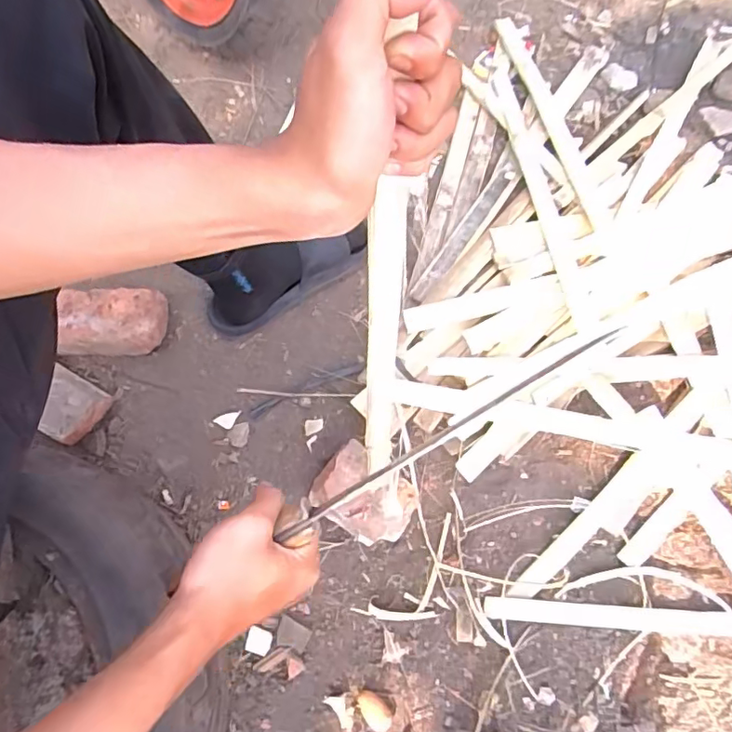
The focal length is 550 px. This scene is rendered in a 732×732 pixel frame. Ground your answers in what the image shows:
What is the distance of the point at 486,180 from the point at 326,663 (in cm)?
72.3

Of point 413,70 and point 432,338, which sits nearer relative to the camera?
point 413,70

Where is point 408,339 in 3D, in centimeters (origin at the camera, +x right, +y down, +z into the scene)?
(5.7, -3.6, 73.2)

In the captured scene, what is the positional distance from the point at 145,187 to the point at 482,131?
78.3cm

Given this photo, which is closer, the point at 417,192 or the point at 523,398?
the point at 523,398

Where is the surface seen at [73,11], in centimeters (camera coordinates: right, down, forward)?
(-17.8, -21.6, 32.9)

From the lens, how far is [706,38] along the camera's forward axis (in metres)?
1.018

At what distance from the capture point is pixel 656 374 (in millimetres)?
740

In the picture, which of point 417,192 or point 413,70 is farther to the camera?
point 417,192

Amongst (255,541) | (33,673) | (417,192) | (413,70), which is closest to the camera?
(413,70)

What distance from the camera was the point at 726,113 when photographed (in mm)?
953

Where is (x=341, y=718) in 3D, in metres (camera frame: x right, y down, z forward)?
(-0.028, 0.406, 0.634)

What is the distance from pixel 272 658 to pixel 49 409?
0.425 metres

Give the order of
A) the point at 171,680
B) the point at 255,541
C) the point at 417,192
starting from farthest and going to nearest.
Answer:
the point at 417,192
the point at 255,541
the point at 171,680

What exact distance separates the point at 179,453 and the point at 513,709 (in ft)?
1.680

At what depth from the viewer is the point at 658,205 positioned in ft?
2.768

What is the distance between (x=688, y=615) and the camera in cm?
66.1

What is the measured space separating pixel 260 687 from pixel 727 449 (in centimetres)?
65.3

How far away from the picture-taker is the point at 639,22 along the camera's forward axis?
1048 mm

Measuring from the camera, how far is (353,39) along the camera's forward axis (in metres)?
0.215

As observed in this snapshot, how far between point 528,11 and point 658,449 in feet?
2.753

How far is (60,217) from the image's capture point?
24.6 centimetres

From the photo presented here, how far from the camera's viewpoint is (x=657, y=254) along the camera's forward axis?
798 mm
